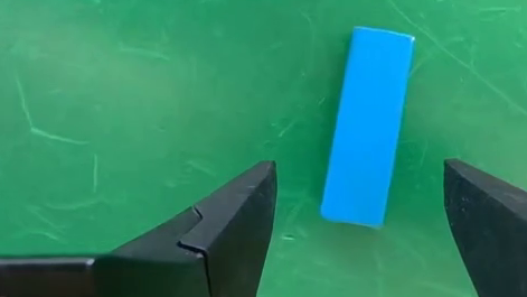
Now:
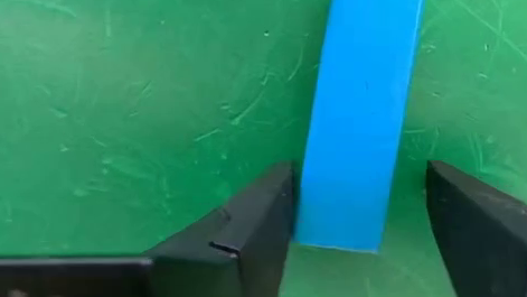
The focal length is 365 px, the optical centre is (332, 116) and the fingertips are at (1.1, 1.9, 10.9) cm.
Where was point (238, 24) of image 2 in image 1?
[283, 66]
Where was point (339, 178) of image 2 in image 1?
[355, 172]
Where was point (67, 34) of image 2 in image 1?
[171, 74]
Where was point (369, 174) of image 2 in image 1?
[374, 171]
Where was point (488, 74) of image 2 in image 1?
[463, 99]
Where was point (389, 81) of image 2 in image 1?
[389, 105]
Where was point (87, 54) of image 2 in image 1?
[180, 87]
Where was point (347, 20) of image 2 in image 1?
[360, 65]
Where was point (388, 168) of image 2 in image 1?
[389, 168]
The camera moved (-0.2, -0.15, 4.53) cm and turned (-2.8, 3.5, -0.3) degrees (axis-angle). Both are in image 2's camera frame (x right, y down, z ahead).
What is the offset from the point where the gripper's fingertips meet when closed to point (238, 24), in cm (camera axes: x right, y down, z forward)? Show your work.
In image 1: (283, 66)
Lens distortion: small
Corrected for the turn = (283, 66) rotated by (2.8, -3.5, 0.3) degrees = (260, 47)
Shift in y = 47 − 24 = 23 px
Pixels from centre = 47 − 116 = -69 px
Depth = (focal length × move down − pixels from centre × move ahead) / shift = (365 × (-0.15) − (-69) × 4.53) / 23 = (-54.75 − (-312.57)) / 23 = 257.82 / 23 = 11.2 cm
Right of the camera = (x − centre x) × depth / focal length = (238 − 332) × 11.2 / 365 = -2.9 cm
Down from the camera = (y − centre y) × depth / focal length = (24 − 116) × 11.2 / 365 = -2.8 cm
Offset = (right, down, depth) − fingertips = (-2.9, -2.8, 11.2) − (1.1, 1.9, 10.9) = (-4.0, -4.7, 0.3) cm
Between the fingers? no
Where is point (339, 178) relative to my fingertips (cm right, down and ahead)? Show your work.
In image 1: (355, 172)
Lens distortion: small
Corrected for the turn = (355, 172) rotated by (2.8, -3.5, 0.3) degrees = (332, 154)
Shift in y = 154 − 178 = -24 px
Pixels from centre = 154 − 116 = 38 px
Depth = (focal length × move down − pixels from centre × move ahead) / shift = (365 × (-0.15) − 38 × 4.53) / (-24) = (-54.75 − 172.14) / (-24) = -226.89 / (-24) = 9.5 cm
Right of the camera = (x − centre x) × depth / focal length = (339 − 332) × 9.5 / 365 = 0.2 cm
Down from the camera = (y − centre y) × depth / focal length = (178 − 116) × 9.5 / 365 = 1.6 cm
Offset = (right, down, depth) − fingertips = (0.2, 1.6, 9.5) − (1.1, 1.9, 10.9) = (-0.9, -0.3, -1.4) cm
Between the fingers? yes
